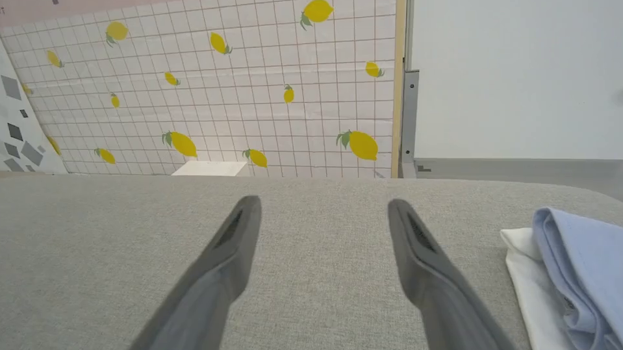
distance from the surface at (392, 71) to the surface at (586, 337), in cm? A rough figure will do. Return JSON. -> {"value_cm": 64}
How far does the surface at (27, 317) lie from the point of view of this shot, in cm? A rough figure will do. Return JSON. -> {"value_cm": 25}
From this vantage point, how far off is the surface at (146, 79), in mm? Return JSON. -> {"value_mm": 898}
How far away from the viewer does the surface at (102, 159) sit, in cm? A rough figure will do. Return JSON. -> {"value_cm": 109}
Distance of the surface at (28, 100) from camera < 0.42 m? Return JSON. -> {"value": false}
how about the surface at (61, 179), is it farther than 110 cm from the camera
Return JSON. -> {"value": false}
